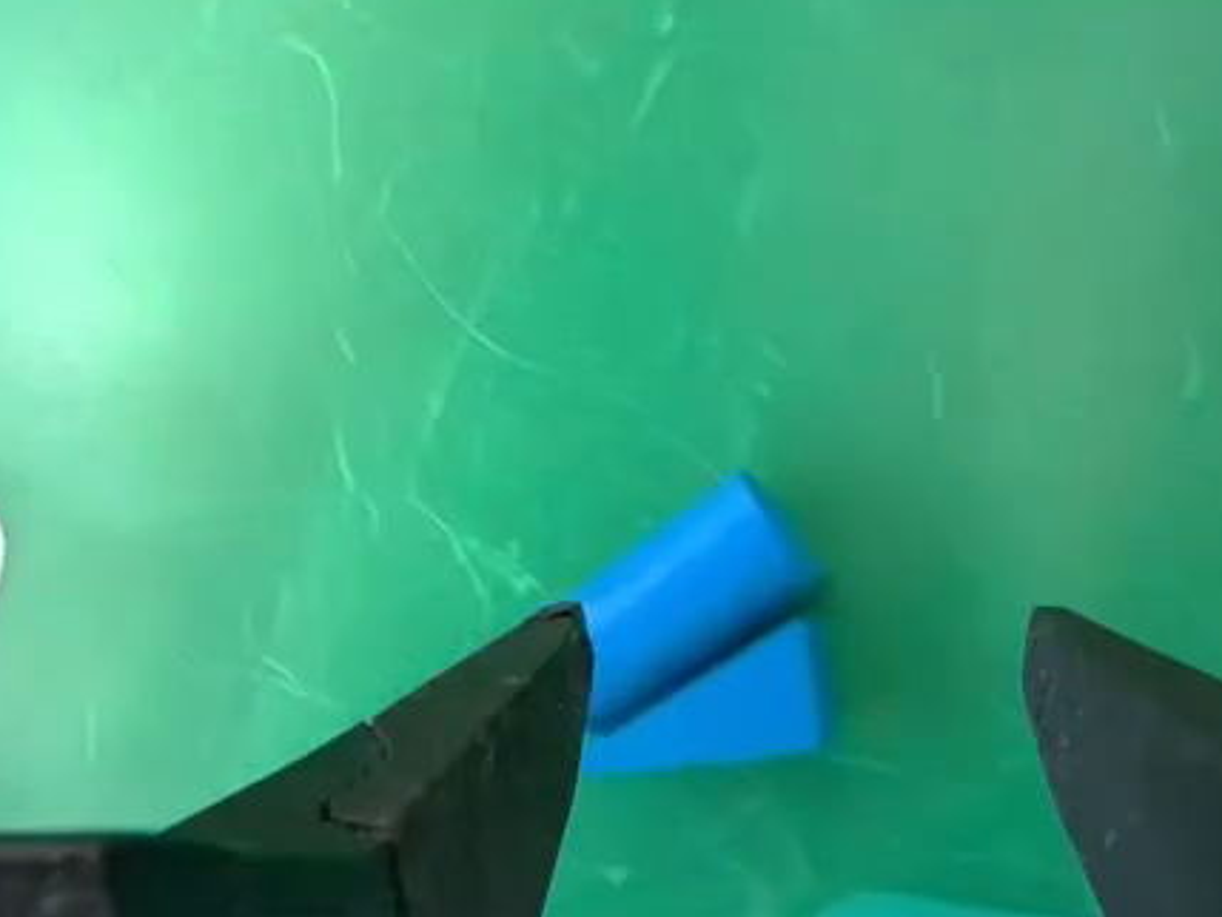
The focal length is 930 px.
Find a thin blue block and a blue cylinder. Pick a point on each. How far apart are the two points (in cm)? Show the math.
Thin blue block: at (747, 716), depth ≈ 19.4 cm
Blue cylinder: at (722, 576), depth ≈ 19.4 cm
Difference in the image plane ≈ 3.0 cm
Depth difference = 19.4 − 19.4 = 0.0 cm
Straight-line distance = √(difference in the image plane² + depth difference²) = √(3.0² + 0.0²) = 3.0 cm
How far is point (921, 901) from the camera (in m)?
0.210
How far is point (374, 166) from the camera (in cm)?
24.9
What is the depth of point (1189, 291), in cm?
20.5
